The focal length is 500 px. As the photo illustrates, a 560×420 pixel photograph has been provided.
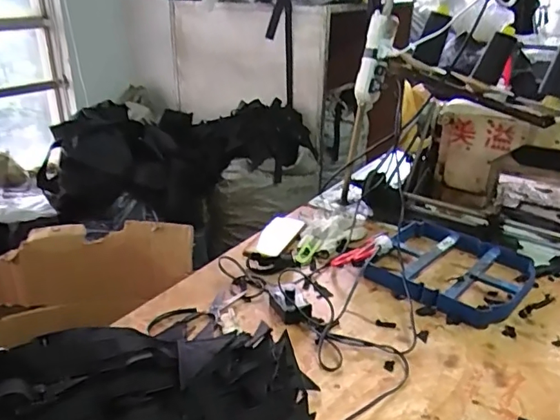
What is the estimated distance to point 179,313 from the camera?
30.50 inches

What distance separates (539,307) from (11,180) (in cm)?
197.1

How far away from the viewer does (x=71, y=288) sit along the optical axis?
134.0 centimetres

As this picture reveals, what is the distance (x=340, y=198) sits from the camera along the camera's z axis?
1.190m

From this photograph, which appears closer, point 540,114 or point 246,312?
point 246,312

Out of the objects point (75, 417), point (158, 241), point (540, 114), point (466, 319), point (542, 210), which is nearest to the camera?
point (75, 417)

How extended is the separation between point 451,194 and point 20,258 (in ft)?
3.624

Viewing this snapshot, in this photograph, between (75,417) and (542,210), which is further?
(542,210)

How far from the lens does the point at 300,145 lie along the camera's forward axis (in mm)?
1743

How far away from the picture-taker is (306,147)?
1.777 m

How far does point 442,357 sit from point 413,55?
57.0 cm

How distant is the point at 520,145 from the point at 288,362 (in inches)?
30.08

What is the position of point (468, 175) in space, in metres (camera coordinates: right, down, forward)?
(0.432, -0.079, 1.144)

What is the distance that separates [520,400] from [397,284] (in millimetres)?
260

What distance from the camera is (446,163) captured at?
1.180 metres

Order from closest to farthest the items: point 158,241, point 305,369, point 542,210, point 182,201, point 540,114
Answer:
point 305,369 → point 540,114 → point 542,210 → point 158,241 → point 182,201

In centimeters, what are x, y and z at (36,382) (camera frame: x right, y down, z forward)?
(-23.6, 16.7, 48.4)

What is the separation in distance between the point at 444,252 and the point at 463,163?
29.5 centimetres

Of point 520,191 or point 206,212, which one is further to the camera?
point 206,212

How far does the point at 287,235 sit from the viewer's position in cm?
107.0

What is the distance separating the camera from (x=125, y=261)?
52.20 inches

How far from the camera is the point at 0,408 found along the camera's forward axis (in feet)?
1.501

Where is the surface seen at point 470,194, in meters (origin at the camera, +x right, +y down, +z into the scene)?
(0.444, -0.037, 1.167)
